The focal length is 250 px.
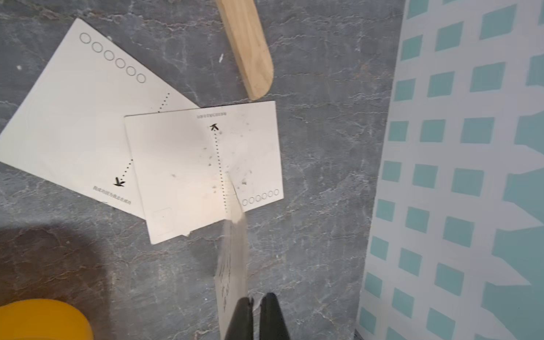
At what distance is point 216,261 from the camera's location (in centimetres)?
23.8

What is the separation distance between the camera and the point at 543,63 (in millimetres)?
280

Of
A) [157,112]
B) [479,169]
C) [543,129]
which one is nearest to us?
[157,112]

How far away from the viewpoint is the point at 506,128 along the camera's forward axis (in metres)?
0.30

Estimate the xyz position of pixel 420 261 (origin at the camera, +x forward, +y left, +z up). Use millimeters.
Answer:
(357, -206, -120)

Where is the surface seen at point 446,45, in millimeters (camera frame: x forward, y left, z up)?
(357, -235, 157)

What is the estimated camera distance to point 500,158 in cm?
29.9

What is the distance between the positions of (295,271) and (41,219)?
251 millimetres

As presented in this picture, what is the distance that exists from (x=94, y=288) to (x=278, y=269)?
0.592ft

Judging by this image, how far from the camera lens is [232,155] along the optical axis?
0.775 ft

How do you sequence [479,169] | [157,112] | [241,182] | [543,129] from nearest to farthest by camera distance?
[157,112] < [241,182] < [543,129] < [479,169]

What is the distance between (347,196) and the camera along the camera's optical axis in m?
0.34

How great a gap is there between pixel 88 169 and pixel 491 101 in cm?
42.2

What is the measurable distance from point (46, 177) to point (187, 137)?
0.332ft

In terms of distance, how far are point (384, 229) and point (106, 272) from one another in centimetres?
38.0

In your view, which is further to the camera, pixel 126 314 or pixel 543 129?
pixel 543 129

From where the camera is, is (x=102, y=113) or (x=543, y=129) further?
(x=543, y=129)

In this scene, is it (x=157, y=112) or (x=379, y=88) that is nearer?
(x=157, y=112)

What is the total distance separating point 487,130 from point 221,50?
317 mm

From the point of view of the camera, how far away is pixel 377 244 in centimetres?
41.1

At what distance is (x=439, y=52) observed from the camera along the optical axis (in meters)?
0.36

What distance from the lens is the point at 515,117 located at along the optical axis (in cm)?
29.2

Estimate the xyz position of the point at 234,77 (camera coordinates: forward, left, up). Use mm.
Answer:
(229, 36, 80)
